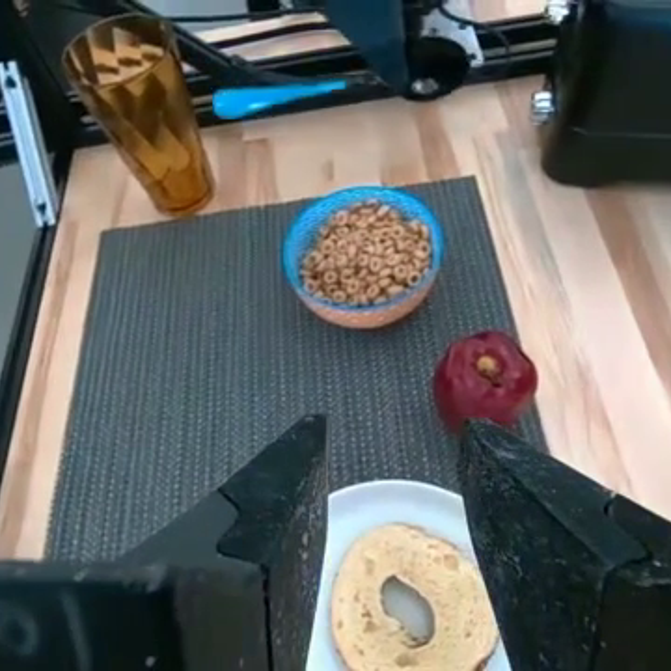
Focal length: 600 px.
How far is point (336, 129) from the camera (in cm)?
64.7
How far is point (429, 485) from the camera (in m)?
0.423
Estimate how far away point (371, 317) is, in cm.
45.2
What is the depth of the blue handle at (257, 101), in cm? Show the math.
Actual span ≈ 11.7 cm
Endpoints: (212, 105), (320, 96)
Span in the image = √((320 − 212)² + (105 − 96)²) = 108 px
Depth = focal length × actual span / span in the image = 600 × 11.7 / 108 = 65.0 cm
